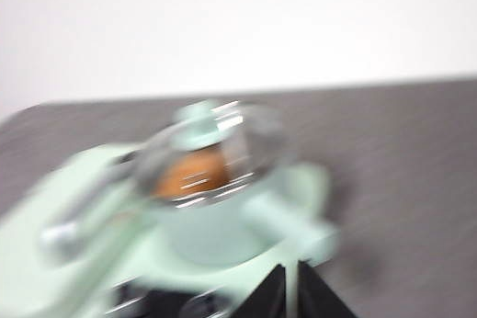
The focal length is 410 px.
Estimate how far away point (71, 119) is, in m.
0.879
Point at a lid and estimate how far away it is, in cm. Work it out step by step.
Location: (218, 147)
Edge pixels: (138, 185), (277, 116)
Size in the image = √((277 - 138)² + (185 - 116)²) = 155 px
True size ≈ 15.0 cm
Distance from the camera = focal length · true size / size in the image = 410 · 15.0 / 155 = 39.7 cm
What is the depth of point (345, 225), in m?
0.487
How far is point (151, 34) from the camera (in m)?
0.816
